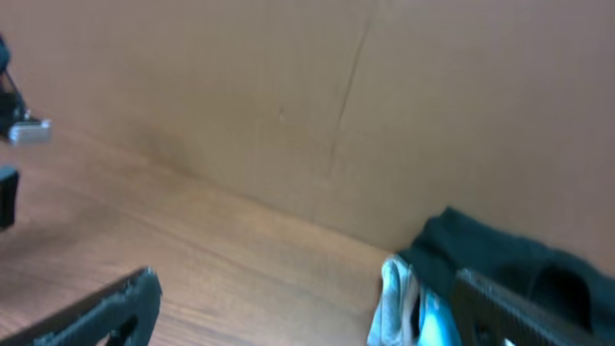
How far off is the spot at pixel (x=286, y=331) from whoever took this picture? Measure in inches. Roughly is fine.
Roughly 18 in from the viewpoint.
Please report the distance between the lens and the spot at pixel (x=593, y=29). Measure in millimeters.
About 326 mm.
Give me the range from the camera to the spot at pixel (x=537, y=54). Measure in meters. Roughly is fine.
Maybe 0.35 m.
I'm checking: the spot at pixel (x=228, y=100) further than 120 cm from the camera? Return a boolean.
false
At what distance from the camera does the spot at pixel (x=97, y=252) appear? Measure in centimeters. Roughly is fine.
Depth: 51 cm.
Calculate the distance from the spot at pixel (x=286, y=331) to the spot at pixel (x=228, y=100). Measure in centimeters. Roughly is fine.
I'd say 39 cm.
